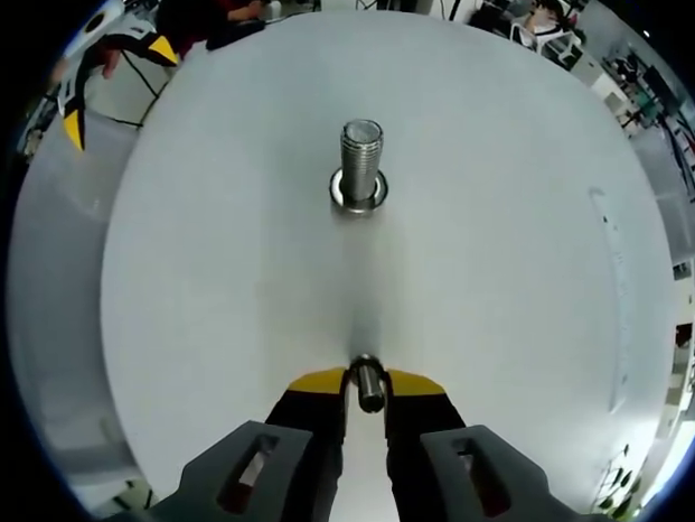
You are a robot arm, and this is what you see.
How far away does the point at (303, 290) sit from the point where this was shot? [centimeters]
~14.8 cm
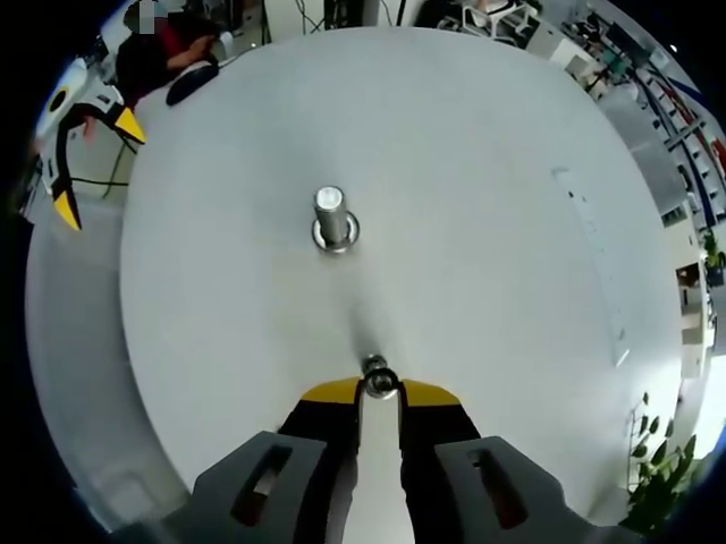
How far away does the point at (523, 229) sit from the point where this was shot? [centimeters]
~21.2 cm
